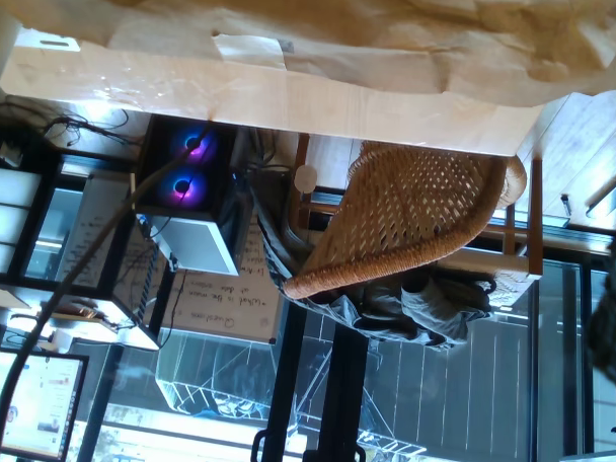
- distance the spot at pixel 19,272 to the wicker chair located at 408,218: 1.71 m
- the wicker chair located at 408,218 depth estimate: 1.27 m
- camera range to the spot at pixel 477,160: 1.37 m
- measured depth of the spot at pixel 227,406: 2.96 m
